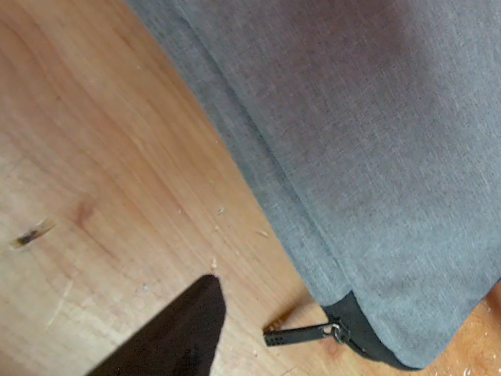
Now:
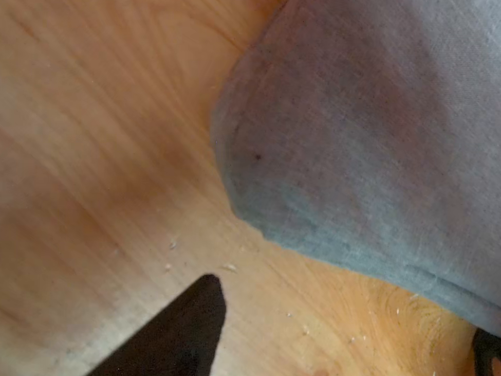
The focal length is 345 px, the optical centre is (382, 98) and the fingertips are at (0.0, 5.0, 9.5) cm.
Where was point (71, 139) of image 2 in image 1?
[152, 123]
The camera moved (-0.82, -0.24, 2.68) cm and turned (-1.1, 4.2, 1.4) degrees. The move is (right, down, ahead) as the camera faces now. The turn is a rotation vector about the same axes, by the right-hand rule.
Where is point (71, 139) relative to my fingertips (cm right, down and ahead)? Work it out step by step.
Match in image 1: (152, 123)
Lens distortion: small
With the camera's turn undone = (152, 123) rotated by (1.1, -4.2, -1.4) degrees = (115, 124)
Shift in x = 115 − 71 = 44 px
Pixels from centre = 115 − 382 = -267 px
Depth = (focal length × move right − pixels from centre × move ahead) ÷ shift = (345 × (-0.82) − (-267) × 2.68) ÷ 44 = (-282.9 − (-715.56)) ÷ 44 = 432.66 ÷ 44 = 9.8 cm
Right of the camera = (x − centre x) × depth ÷ focal length = (71 − 382) × 9.8 ÷ 345 = -8.8 cm
Down from the camera = (y − centre y) × depth ÷ focal length = (139 − 98) × 9.8 ÷ 345 = 1.2 cm
From the fingertips = (right, down, depth) − fingertips = (-8.8, 1.2, 9.8) − (0.0, 5.0, 9.5) = (-8.8, -3.8, 0.3) cm
Between the fingers? no
